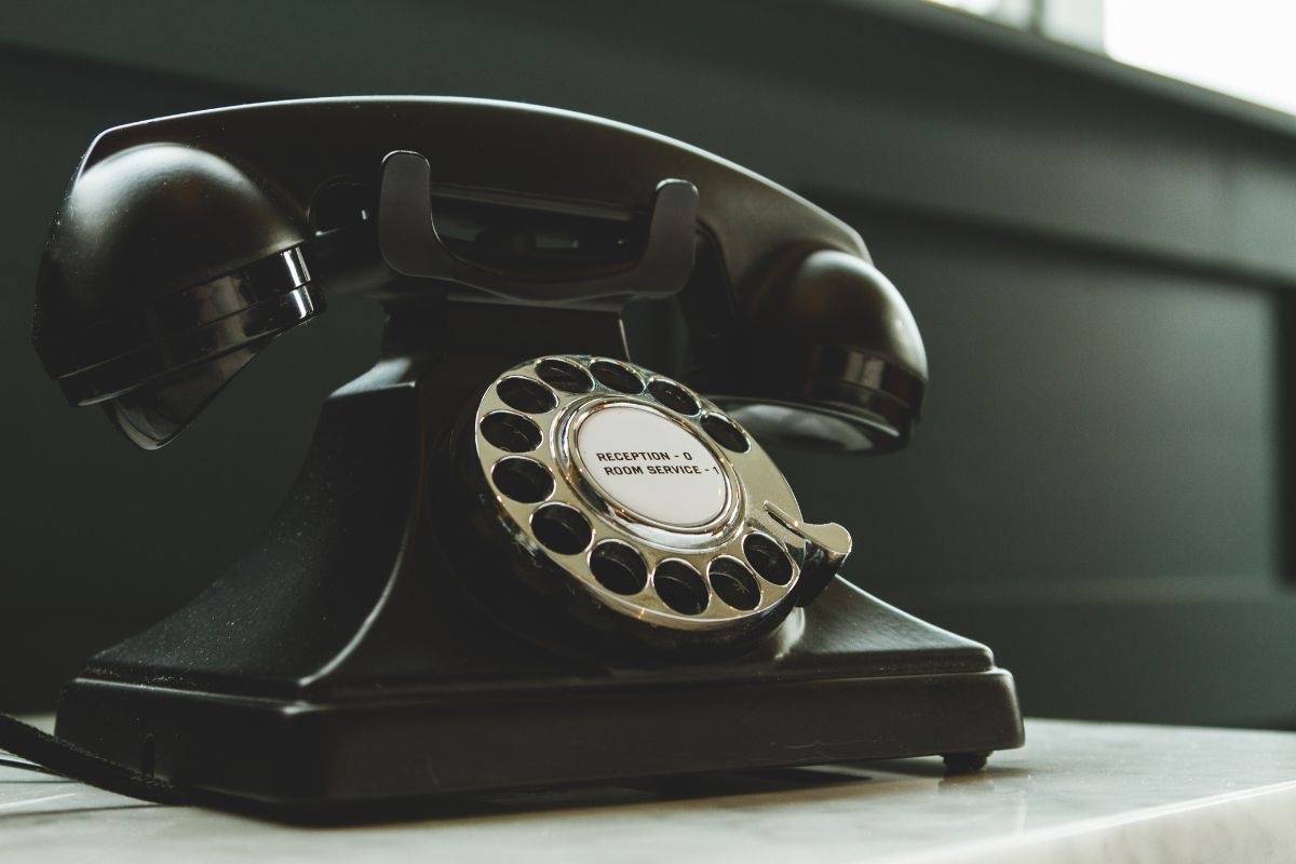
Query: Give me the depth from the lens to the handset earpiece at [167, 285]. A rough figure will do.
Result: 19 in
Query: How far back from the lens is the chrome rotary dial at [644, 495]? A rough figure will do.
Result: 19 in
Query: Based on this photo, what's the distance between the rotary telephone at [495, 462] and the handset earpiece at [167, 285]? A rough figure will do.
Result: 3 in
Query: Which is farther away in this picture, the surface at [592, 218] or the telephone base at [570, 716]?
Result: the surface at [592, 218]
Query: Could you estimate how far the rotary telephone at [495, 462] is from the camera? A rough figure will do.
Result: 19 in
